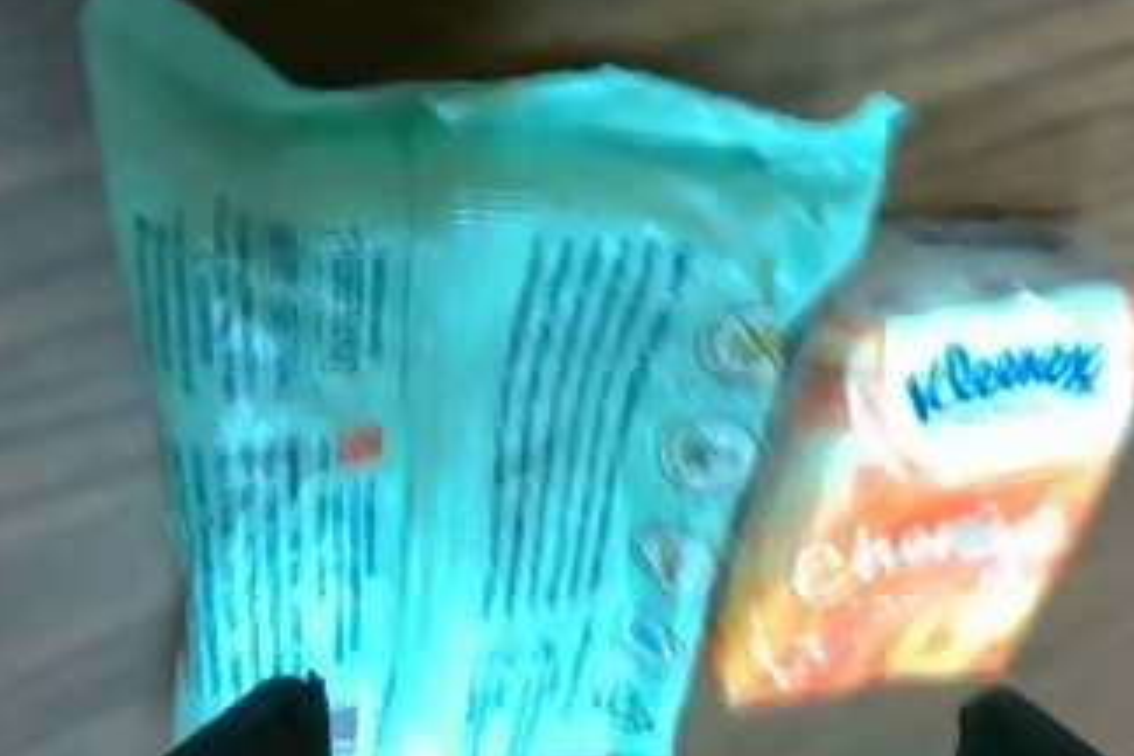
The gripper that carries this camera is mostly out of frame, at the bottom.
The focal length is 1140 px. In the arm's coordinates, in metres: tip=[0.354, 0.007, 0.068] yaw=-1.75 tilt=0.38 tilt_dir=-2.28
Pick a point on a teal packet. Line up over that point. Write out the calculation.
Teal packet: at (432, 414)
Where the gripper would land: (528, 421)
Offset right in the picture ~ -0.010 m
Offset up in the picture ~ 0.003 m
Picture right, in the arm's axes = (cos(yaw), sin(yaw)) = (cos(-1.75), sin(-1.75)) = (-0.178, -0.984)
Picture up, in the arm's axes = (-sin(yaw), cos(yaw)) = (0.984, -0.178)
Move = offset right * picture right + offset up * picture up = -0.010 * (-0.178, -0.984) + 0.003 * (0.984, -0.178) = (0.005, 0.009) m
New position = tip + move = (0.354, 0.007) + (0.005, 0.009) = (0.359, 0.016) m
Distance to move = sqrt(0.005**2 + 0.009**2) = 0.010 m
Lined up before moving (within 0.02 m)? 0.010 < 0.02, so yes
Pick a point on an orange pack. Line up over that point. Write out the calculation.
Orange pack: at (946, 512)
Where the gripper would land: (528, 421)
Offset right in the picture ~ 0.057 m
Offset up in the picture ~ -0.029 m
Picture right, in the arm's axes = (cos(yaw), sin(yaw)) = (cos(-1.75), sin(-1.75)) = (-0.178, -0.984)
Picture up, in the arm's axes = (-sin(yaw), cos(yaw)) = (0.984, -0.178)
Move = offset right * picture right + offset up * picture up = 0.057 * (-0.178, -0.984) + (-0.029) * (0.984, -0.178) = (-0.039, -0.051) m
New position = tip + move = (0.354, 0.007) + (-0.039, -0.051) = (0.315, -0.044) m
Distance to move = sqrt((-0.039)**2 + (-0.051)**2) = 0.064 m
Lined up before moving (within 0.02 m)? 0.064 >= 0.02, so no
